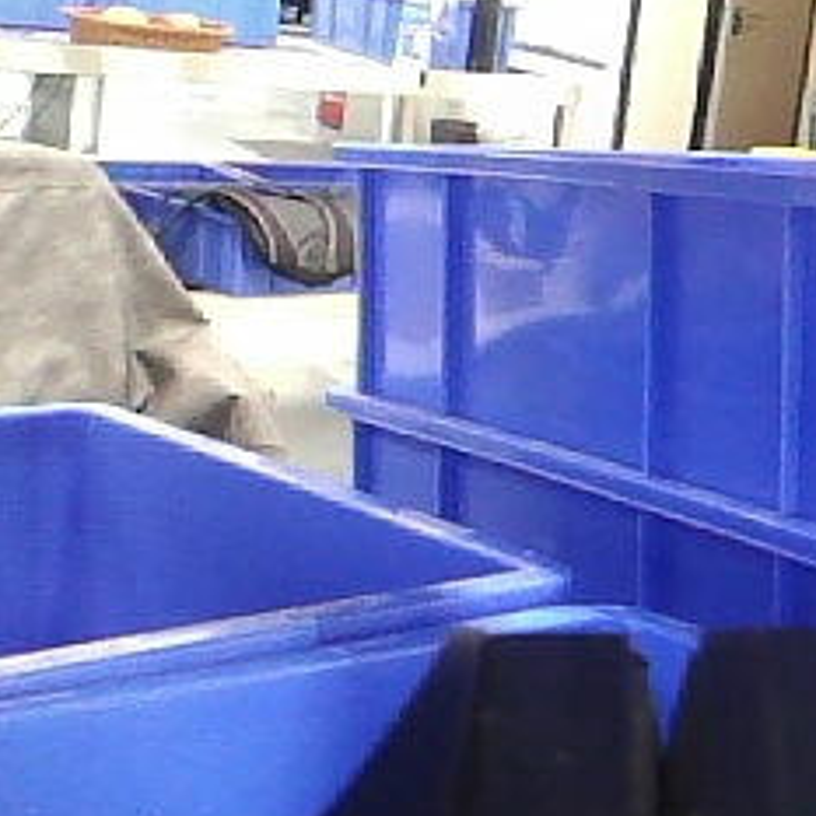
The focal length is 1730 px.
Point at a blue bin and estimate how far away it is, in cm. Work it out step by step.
Pixel: (803, 341)
Edge pixels: (793, 515), (811, 161)
Span in pixels = √((811 − 793)² + (515 − 161)²) = 354 px
Actual span ≈ 15.7 cm
Distance = focal length × actual span / span in pixels = 1730 × 15.7 / 354 = 76.7 cm
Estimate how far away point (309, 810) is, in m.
0.533
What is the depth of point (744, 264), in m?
0.779
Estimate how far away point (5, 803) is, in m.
0.479
